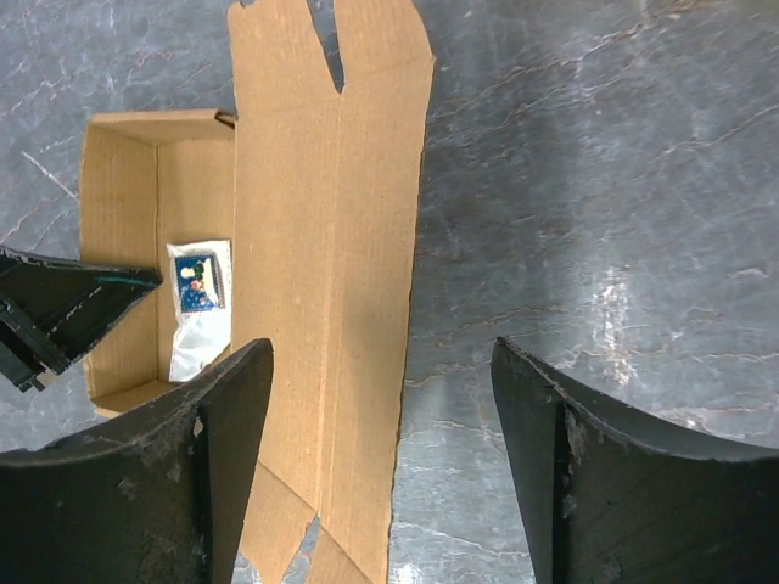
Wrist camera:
gripper right or left of the cardboard at (312, 187)?
A: left
B: right
=> B
is the small packet at (201, 267) on the left of the claw?
A: Yes
B: No
=> A
Is it true that advancing the gripper 2.2 inches would make its fingertips overshoot the small packet at (201, 267)?
A: Yes
B: No
=> B
In the direction the gripper is pointing, would moving 5.1 inches leave the fingertips short of the cardboard at (312, 187)?
A: Yes
B: No
=> B
